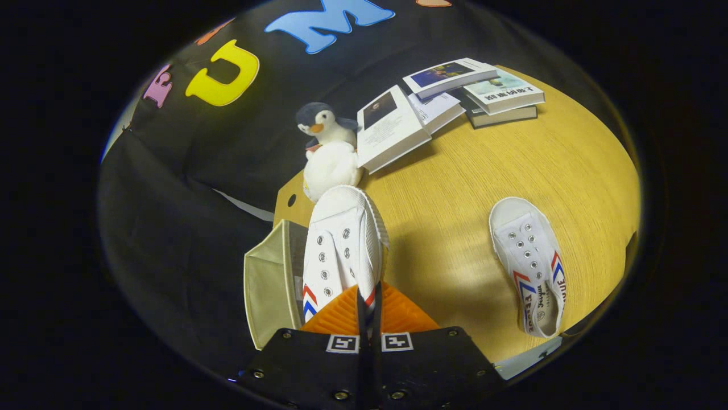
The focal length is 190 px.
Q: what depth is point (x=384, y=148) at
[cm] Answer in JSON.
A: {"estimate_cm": 34.4}
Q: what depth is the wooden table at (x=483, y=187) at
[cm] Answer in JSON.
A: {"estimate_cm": 27.2}
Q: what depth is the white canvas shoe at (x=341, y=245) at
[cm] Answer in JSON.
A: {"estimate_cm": 14.8}
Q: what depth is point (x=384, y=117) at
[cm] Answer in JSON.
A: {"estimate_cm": 38.8}
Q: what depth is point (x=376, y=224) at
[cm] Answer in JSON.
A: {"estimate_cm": 14.8}
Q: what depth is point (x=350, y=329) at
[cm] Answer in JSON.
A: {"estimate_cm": 8.2}
